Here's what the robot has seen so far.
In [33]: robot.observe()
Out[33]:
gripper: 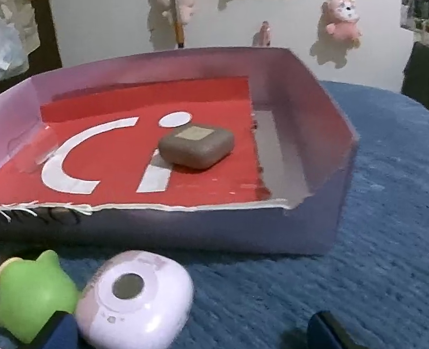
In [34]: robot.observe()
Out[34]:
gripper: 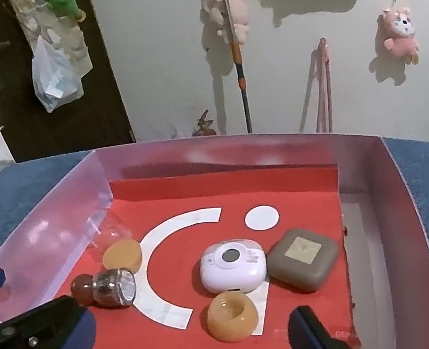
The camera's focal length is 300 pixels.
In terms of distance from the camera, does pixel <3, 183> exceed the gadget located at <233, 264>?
yes

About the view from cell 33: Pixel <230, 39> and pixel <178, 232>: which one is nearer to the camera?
pixel <178, 232>

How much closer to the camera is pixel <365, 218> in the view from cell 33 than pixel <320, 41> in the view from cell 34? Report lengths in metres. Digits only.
1.019

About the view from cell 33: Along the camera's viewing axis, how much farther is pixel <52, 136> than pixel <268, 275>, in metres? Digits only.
0.120

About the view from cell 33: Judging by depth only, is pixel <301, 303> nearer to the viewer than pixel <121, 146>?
yes

